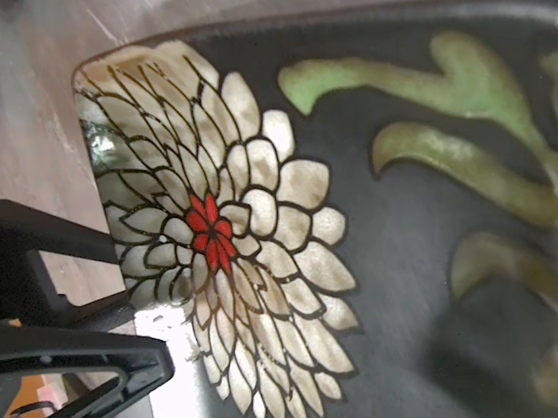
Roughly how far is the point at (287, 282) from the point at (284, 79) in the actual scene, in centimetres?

Somewhere around 5.4 cm.

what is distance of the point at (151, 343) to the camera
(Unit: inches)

Roughly 6.3 in from the viewpoint.

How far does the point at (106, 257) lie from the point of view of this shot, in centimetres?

Estimated at 20.9 cm.

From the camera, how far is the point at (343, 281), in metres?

Close to 0.118 m.

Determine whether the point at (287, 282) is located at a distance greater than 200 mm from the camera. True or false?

False

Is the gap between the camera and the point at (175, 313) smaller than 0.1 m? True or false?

False

